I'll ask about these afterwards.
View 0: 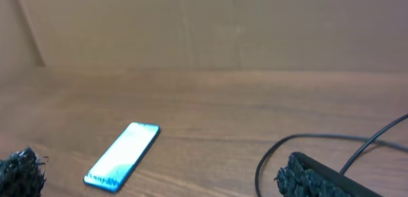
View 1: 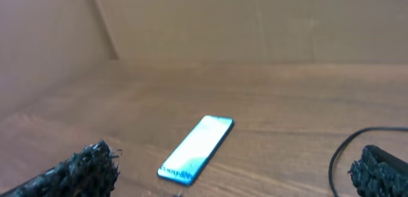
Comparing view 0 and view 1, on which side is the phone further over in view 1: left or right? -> Right.
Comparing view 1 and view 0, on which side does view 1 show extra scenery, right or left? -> Left.
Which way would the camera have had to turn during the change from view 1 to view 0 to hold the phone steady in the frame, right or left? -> Left.
